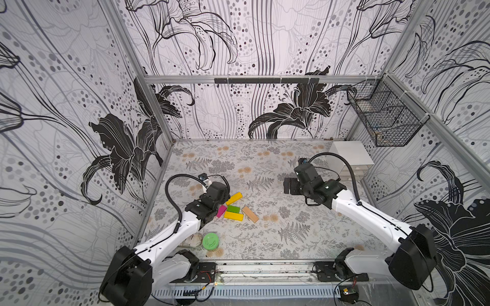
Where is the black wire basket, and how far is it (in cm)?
(387, 113), 90.8 cm
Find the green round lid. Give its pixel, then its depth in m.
(210, 241), 0.791 m
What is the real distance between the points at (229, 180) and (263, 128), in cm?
41.2
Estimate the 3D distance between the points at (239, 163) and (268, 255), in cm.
52.2
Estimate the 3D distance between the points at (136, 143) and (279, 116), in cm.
78.9
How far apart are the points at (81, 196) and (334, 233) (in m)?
0.996
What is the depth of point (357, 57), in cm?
87.9
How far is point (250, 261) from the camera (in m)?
0.788
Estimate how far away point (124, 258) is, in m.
0.413
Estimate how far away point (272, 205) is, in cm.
94.3
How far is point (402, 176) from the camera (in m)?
0.838
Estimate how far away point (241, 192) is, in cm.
99.3
